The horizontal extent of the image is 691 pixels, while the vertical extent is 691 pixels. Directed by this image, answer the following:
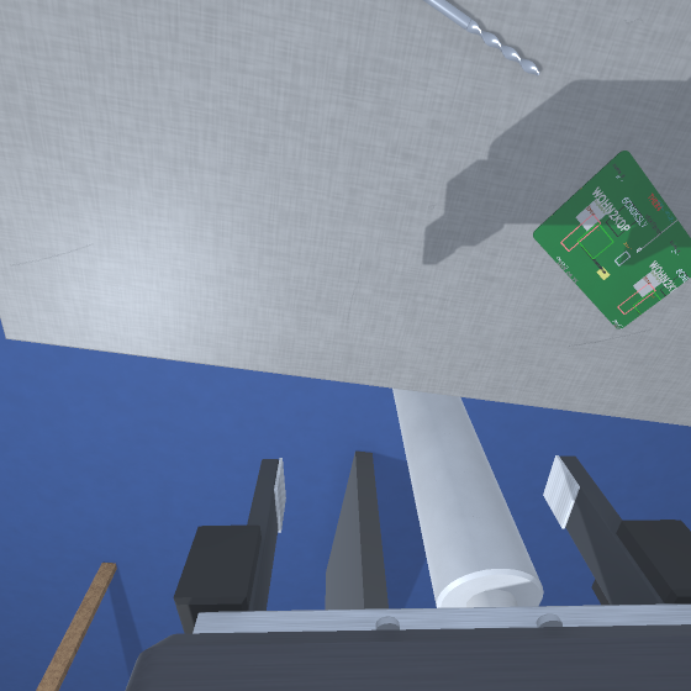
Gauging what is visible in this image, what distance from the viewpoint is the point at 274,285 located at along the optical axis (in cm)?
22.4

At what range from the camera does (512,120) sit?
187 millimetres

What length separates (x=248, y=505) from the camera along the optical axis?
1.485m

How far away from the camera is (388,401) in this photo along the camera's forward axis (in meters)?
1.266

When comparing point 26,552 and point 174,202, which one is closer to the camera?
point 174,202

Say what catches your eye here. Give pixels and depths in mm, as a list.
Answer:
- card [618, 242]: 215 mm

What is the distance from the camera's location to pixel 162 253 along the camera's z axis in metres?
0.214

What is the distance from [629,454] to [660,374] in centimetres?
141.8

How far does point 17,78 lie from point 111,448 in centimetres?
139.2

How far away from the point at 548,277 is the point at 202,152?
0.614 ft

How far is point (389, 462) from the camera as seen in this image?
1.393m

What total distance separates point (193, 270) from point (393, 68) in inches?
5.32

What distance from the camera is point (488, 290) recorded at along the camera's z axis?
228 mm

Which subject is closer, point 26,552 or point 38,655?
point 26,552

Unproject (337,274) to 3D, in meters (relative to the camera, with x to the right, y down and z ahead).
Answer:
(-0.004, -0.038, 0.221)

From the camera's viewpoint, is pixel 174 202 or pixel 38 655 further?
pixel 38 655

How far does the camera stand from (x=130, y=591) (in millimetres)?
1736

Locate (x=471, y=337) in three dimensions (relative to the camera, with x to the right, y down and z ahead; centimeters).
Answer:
(7.4, -0.5, 24.2)
